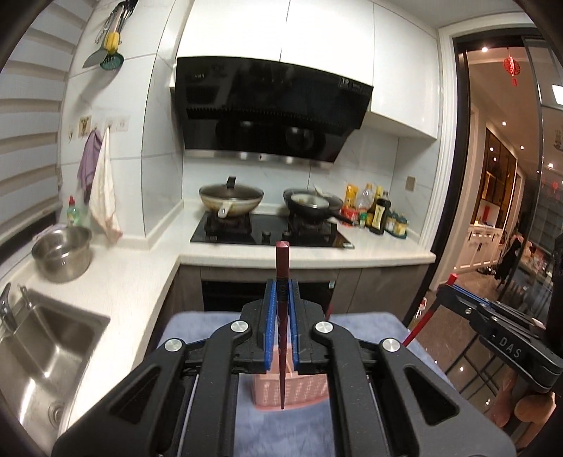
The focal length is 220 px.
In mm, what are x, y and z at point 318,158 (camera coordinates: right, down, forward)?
(215, -413, 1219)

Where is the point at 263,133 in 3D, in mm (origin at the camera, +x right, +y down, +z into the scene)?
(-97, -500, 1065)

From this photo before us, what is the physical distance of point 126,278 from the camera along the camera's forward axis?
549 millimetres

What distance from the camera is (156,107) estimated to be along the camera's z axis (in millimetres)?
635

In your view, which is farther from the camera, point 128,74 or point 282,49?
point 282,49

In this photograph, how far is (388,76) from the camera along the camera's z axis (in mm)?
804

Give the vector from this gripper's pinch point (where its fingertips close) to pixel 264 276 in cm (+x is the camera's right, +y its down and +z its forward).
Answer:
(-7.2, 16.4, 73.4)

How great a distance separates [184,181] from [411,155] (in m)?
1.489

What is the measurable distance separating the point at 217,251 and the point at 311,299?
0.484 metres

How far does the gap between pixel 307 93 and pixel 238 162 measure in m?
0.593

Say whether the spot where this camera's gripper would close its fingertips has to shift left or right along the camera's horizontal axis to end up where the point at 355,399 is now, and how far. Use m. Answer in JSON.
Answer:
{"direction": "right", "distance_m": 0.021}

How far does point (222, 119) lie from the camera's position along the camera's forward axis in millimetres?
966

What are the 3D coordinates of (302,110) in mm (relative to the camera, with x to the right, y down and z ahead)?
(96, -535, 883)

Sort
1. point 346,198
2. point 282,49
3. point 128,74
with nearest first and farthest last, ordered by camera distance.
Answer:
1. point 128,74
2. point 282,49
3. point 346,198

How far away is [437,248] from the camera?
1.048m

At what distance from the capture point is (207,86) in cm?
74.2

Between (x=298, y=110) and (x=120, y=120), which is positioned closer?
(x=120, y=120)

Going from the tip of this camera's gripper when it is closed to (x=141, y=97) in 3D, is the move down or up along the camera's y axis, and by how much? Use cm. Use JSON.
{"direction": "up", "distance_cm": 48.7}

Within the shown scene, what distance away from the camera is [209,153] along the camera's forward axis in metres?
1.133

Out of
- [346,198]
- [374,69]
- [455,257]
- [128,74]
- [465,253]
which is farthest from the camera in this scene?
[465,253]

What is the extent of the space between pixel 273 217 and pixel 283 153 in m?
0.380

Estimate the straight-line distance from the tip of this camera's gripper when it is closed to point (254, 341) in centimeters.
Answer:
5.7

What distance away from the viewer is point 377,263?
0.937 meters

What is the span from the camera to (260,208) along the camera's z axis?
1.331m

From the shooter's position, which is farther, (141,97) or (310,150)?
(310,150)

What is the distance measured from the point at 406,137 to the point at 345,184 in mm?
588

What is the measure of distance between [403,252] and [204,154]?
4.037 ft
